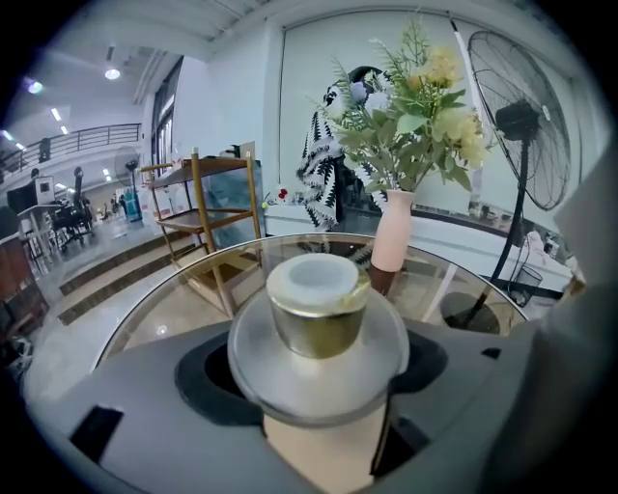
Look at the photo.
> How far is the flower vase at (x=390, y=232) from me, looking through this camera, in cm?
21.0 centimetres from the camera.
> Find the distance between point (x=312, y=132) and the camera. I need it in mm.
That's 567 millimetres.
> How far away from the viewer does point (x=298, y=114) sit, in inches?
That's 41.7 inches.
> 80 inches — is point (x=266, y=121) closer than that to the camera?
yes
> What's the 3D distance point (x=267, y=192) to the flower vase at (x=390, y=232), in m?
It comes to 1.290 metres.
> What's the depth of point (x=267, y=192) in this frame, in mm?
1282 millimetres or so.
